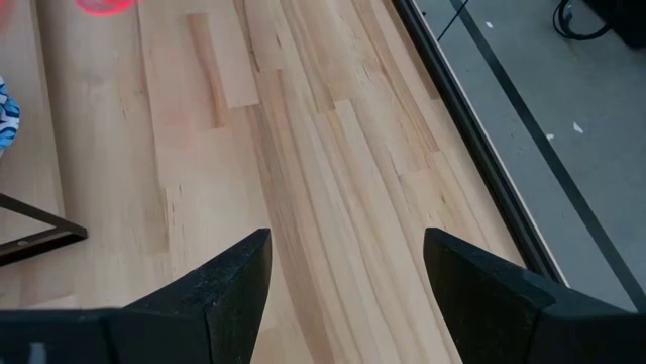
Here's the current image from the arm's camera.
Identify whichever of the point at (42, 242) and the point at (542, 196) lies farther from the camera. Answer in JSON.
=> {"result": "point at (542, 196)"}
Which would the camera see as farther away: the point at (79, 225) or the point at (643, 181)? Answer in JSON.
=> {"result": "point at (643, 181)"}
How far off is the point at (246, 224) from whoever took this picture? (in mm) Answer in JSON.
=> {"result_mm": 364}
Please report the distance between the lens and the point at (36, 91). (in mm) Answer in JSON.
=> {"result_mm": 357}
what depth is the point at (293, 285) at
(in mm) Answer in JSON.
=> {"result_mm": 345}
